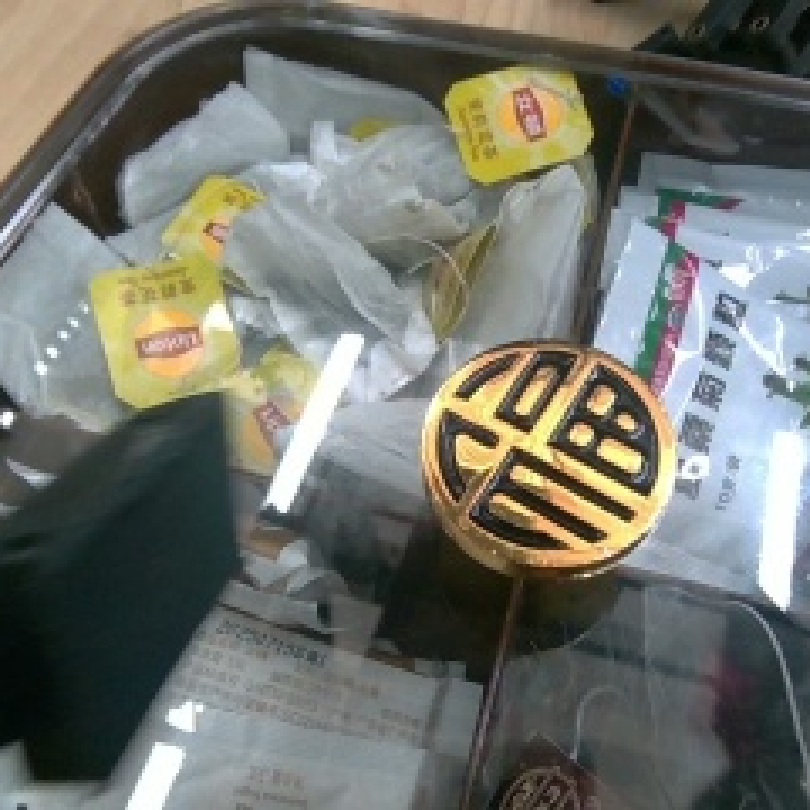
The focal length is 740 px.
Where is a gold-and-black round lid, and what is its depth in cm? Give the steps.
Pixel: (545, 457)
Endpoints: (423, 459), (673, 459)
Size in pixels = 673 - 423 = 250 px
Physical size ≈ 3.2 cm
Depth = focal length · physical size / size in pixels = 740 · 3.2 / 250 = 9.5 cm
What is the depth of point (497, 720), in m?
0.127
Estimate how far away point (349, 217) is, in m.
0.161
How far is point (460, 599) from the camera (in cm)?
13.4
